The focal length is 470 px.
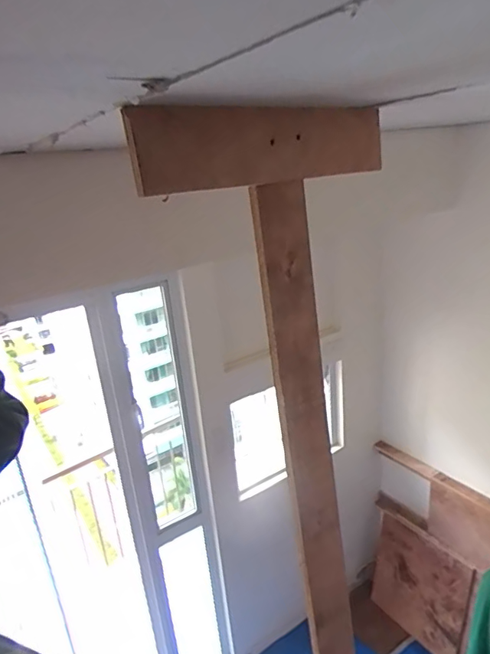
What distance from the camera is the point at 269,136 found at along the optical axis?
646 mm

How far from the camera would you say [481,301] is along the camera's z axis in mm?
1969

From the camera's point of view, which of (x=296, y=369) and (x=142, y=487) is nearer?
(x=296, y=369)

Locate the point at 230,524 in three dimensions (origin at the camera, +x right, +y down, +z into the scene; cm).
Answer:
(-7.3, 96.4, 228.1)

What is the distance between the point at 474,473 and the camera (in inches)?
86.57

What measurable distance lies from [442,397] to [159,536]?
1.453 m

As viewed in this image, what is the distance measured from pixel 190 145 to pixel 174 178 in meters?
0.045

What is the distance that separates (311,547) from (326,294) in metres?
1.515

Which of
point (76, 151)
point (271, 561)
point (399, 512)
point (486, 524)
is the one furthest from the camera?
point (399, 512)

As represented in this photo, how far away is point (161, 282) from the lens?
69.54 inches

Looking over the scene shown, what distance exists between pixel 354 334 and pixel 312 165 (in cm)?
170.3

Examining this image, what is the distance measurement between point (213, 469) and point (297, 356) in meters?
1.590

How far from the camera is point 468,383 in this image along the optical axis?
2.132m

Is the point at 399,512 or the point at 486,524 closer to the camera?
the point at 486,524

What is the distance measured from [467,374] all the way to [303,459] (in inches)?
63.06

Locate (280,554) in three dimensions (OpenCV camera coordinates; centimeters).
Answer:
(18.0, 115.0, 236.3)

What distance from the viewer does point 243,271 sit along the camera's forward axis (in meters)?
1.868

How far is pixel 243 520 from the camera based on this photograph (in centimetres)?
228.7

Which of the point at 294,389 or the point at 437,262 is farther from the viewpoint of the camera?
the point at 437,262

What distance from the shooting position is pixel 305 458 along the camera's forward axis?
0.808m

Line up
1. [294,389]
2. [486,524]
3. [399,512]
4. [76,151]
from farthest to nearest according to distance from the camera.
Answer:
[399,512] > [486,524] > [76,151] > [294,389]

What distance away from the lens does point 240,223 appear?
1762 millimetres

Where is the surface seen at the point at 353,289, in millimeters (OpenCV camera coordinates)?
(507, -177, 2183)
